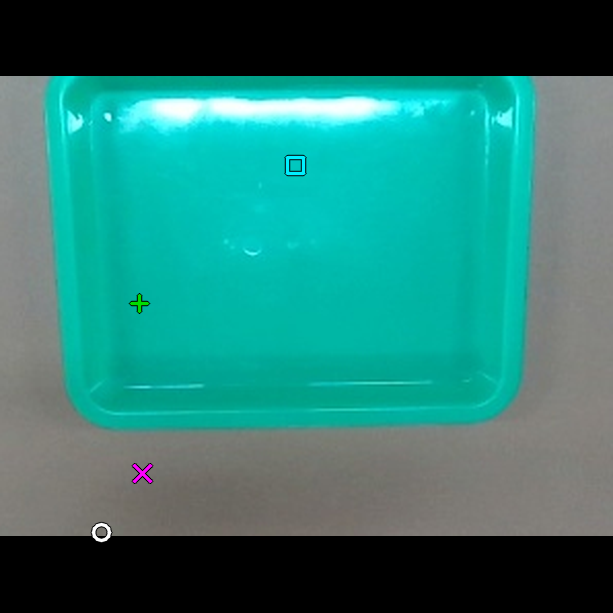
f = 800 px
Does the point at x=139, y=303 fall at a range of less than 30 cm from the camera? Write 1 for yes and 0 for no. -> 0
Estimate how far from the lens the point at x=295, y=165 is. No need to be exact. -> That's 59 cm.
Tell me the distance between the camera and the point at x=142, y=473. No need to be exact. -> Looks like 62 cm.
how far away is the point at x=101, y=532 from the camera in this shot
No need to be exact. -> Looks like 62 cm.
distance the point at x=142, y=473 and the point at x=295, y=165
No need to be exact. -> About 26 cm, straight-line.
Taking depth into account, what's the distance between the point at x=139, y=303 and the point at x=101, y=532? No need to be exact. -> It comes to 19 cm.
